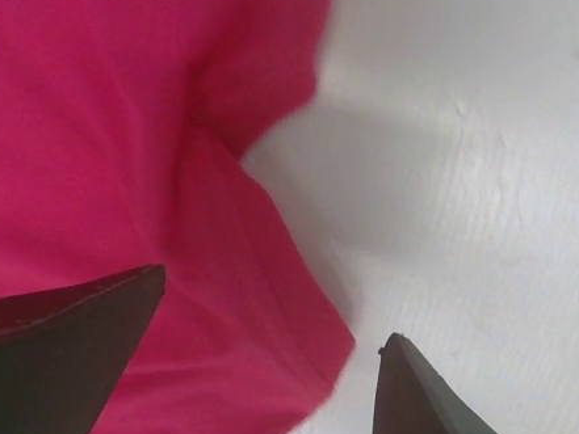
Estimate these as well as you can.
Query: Find the depth of pixel 328,355. Measure in meters. Tell me briefly.
Result: Pixel 328,355 appears at a camera distance of 0.22 meters.
Query: distance from camera to pixel 542,231 (meters)? Tell me briefly.
Result: Pixel 542,231 has a depth from the camera of 0.20 meters.
Query: camera to pixel 267,98 distance pls
Measure in meters. Tell me briefly.
Result: The camera is separated from pixel 267,98 by 0.20 meters.
